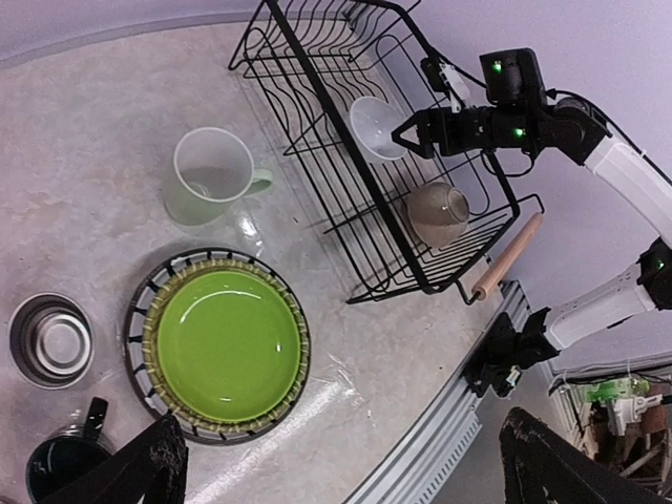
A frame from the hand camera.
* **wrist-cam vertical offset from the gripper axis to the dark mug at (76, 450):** 5.7 inches down
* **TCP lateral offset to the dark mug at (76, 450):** 8.1 inches left
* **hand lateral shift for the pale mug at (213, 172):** 5.2 inches left
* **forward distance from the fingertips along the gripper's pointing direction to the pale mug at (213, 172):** 12.3 inches
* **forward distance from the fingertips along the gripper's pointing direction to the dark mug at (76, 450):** 2.4 inches
